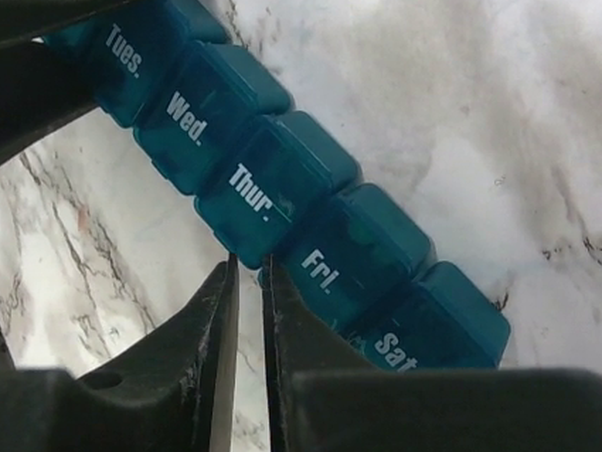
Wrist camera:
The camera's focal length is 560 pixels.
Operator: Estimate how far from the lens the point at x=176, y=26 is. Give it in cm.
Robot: 14.7 cm
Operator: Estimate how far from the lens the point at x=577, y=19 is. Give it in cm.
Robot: 12.4 cm
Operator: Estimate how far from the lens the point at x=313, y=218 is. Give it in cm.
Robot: 14.2 cm
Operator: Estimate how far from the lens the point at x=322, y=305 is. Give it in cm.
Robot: 14.5 cm
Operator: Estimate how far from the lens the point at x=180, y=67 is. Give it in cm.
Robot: 15.0 cm
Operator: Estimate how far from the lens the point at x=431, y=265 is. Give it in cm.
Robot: 15.0 cm
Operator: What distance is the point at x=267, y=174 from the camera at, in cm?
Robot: 14.6 cm
